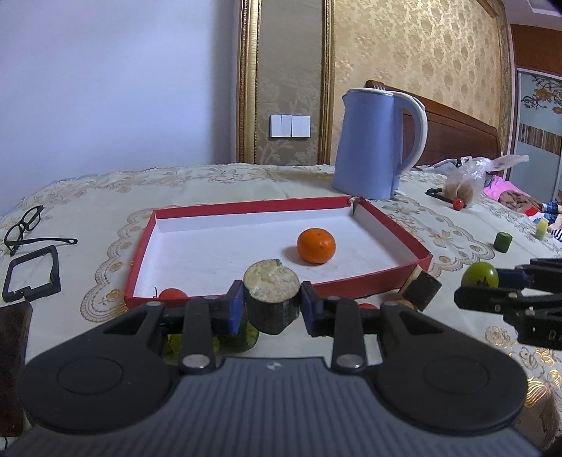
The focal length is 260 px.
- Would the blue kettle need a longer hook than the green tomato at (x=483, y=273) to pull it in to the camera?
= yes
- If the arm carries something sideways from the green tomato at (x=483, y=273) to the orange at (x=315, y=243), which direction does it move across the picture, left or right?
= left
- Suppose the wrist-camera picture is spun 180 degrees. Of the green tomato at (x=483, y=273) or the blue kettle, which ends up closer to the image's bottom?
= the blue kettle
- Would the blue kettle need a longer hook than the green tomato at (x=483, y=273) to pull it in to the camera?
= yes
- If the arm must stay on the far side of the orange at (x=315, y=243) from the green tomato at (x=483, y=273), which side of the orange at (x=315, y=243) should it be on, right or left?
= left
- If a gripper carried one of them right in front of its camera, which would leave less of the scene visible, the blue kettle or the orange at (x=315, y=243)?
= the blue kettle
